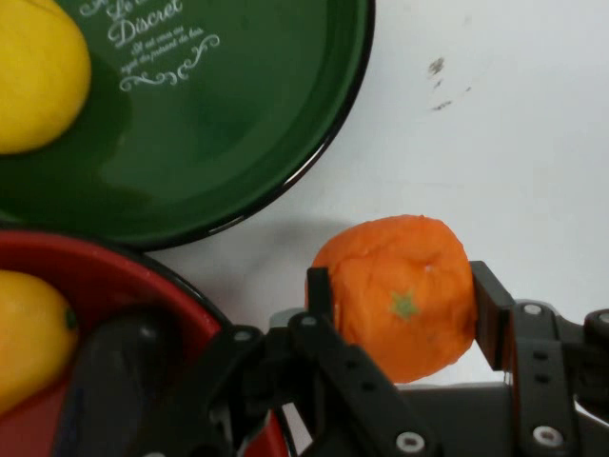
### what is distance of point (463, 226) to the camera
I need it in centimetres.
about 25.2 cm

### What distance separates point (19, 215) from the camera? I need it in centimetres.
about 24.0 cm

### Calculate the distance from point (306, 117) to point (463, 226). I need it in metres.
about 0.083 m

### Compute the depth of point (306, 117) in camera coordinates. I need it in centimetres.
about 24.2 cm

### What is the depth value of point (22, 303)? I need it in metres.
about 0.217 m

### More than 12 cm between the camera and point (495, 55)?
yep

